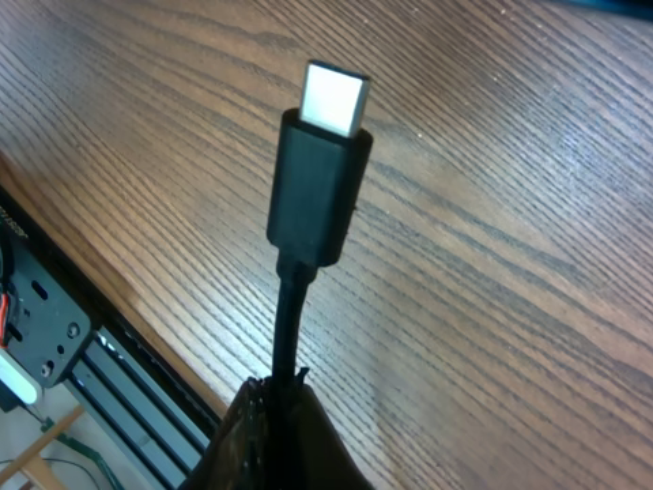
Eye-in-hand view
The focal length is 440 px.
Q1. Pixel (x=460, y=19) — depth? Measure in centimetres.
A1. approx. 21.2 centimetres

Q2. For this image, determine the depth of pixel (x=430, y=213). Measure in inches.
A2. approx. 8.9 inches

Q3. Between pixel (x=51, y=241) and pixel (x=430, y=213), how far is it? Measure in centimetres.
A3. approx. 25.4 centimetres

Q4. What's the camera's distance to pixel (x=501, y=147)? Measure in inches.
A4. approx. 8.4 inches

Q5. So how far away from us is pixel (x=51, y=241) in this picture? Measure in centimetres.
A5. approx. 29.2 centimetres

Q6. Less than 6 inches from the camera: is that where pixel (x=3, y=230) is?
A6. no

